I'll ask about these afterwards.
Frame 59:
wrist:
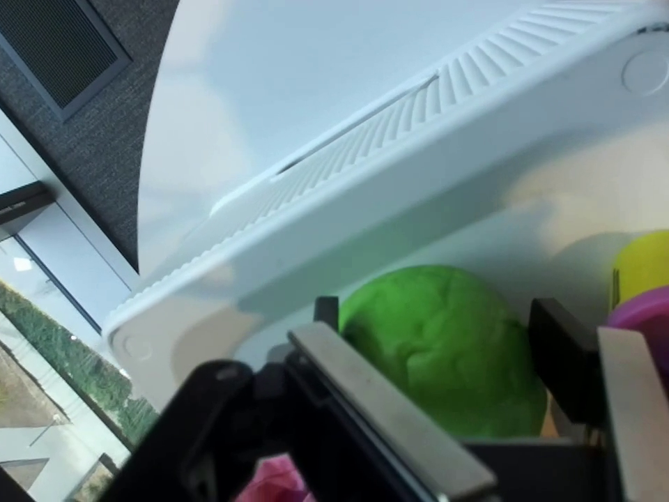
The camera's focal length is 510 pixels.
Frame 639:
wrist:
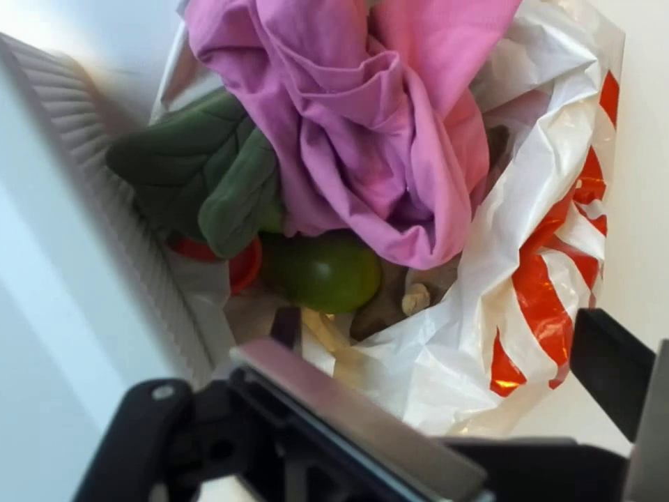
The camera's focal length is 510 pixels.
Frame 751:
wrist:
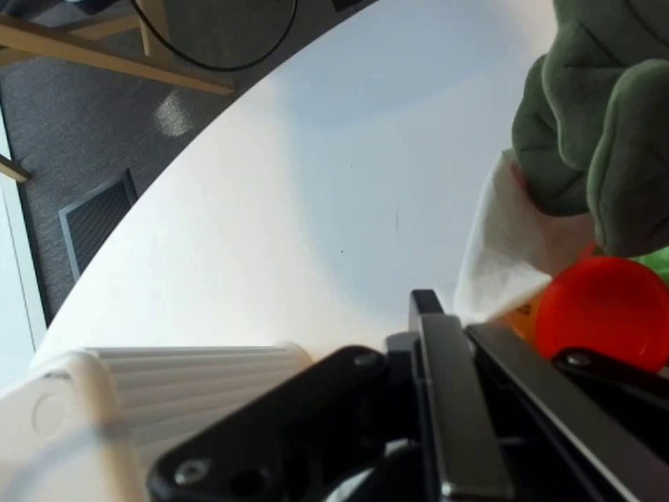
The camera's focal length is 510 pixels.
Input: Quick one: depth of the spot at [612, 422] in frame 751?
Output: 9.0 centimetres, roughly.
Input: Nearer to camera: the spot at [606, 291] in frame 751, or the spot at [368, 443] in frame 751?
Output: It's the spot at [368, 443] in frame 751.
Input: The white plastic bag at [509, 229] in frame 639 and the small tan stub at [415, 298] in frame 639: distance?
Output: About 7.7 centimetres, straight-line.
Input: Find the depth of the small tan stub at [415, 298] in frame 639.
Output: 33.2 centimetres, roughly.
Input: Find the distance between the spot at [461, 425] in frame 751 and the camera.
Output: The spot at [461, 425] in frame 751 sits about 8.8 centimetres away.
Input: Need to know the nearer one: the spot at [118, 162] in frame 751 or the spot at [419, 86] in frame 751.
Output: The spot at [419, 86] in frame 751 sits closer.
